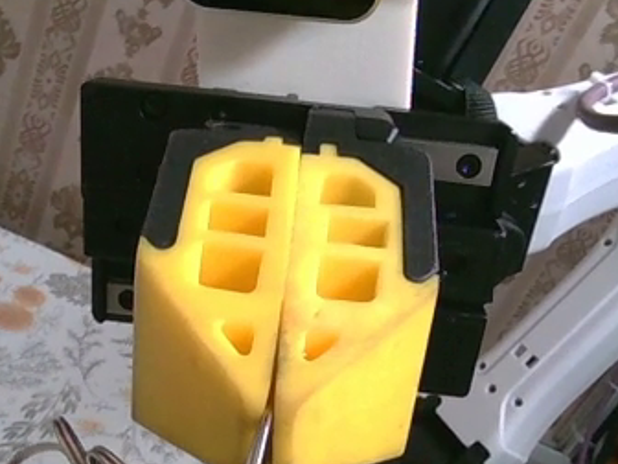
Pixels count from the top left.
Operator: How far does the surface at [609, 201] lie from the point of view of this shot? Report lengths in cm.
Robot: 35.2 cm or so.
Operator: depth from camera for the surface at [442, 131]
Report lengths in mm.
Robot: That's 176 mm.
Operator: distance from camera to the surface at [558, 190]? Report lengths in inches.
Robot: Roughly 12.5 in from the viewpoint.
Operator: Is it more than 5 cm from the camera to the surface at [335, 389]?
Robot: Yep
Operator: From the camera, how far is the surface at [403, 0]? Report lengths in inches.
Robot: Roughly 6.1 in from the viewpoint.
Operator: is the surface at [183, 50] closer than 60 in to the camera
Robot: Yep
